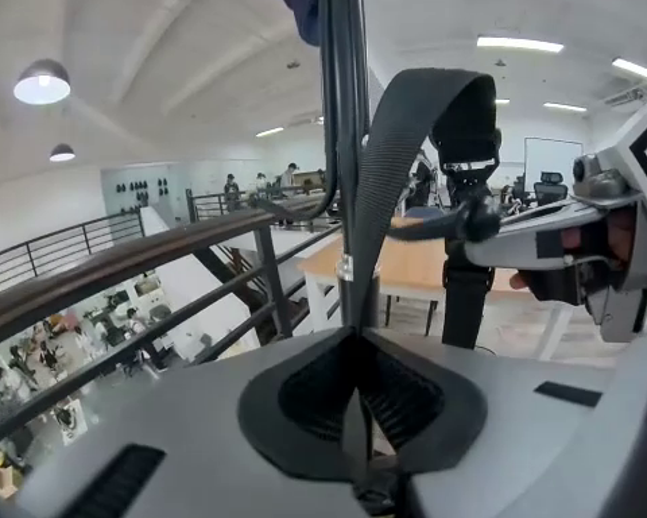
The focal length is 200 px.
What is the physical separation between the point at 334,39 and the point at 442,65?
4.72 meters

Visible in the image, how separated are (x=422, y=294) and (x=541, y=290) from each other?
0.45 metres

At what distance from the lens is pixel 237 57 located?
7.851 feet

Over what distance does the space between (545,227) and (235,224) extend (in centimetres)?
72.9

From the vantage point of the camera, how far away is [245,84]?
326.1 centimetres

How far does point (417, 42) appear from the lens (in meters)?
1.95

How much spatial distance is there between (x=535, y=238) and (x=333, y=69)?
218 millimetres

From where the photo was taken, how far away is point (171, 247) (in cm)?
49.7

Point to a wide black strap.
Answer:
[415,132]

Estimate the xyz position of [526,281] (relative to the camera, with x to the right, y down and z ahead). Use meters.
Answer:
(0.184, 0.028, 0.134)

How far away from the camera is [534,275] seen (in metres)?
0.13

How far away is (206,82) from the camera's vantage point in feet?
9.81

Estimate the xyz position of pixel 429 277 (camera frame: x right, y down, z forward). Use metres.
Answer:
(0.324, 0.064, 0.579)

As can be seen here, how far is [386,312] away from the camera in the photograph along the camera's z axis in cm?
146.4

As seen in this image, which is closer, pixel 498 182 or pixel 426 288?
pixel 426 288

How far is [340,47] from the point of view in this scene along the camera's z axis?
0.13m

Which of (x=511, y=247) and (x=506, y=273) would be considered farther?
(x=506, y=273)

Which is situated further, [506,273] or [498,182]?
[498,182]
